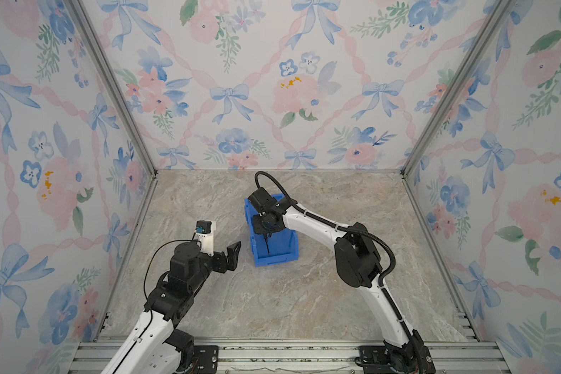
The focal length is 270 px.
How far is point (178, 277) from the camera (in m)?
0.583
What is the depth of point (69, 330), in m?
0.738
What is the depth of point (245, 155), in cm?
119.3
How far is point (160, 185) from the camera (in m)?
1.178
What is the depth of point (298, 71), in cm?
91.4
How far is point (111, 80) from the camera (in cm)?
89.5
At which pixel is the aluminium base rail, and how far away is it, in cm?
(238, 359), 76.9 cm
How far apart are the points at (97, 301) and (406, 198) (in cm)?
123.1
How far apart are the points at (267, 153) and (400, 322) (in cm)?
80.9
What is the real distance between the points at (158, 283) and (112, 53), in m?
0.757
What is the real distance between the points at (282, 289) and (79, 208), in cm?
66.4
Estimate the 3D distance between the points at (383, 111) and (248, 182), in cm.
61.2
